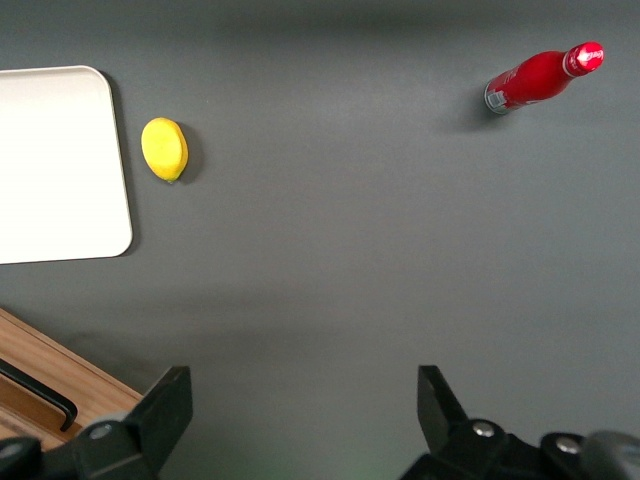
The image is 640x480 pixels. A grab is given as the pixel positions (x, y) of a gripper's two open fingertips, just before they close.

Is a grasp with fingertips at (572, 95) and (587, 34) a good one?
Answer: Yes

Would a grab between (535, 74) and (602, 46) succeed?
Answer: Yes

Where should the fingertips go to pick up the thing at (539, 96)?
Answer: [[566, 103], [592, 28]]

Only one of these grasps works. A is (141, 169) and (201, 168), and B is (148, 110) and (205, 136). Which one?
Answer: A

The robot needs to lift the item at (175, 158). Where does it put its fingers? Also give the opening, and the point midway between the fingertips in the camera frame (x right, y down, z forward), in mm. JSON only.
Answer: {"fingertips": [[140, 150], [199, 145]], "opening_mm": 85, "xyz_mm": [-220, -131, 544]}

